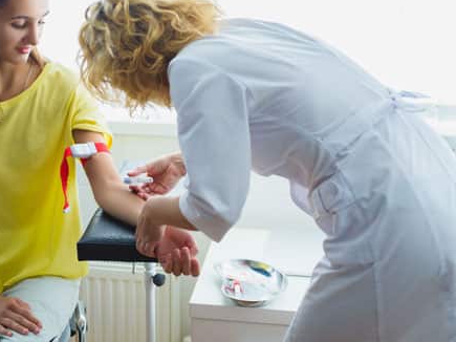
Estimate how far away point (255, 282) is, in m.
1.755
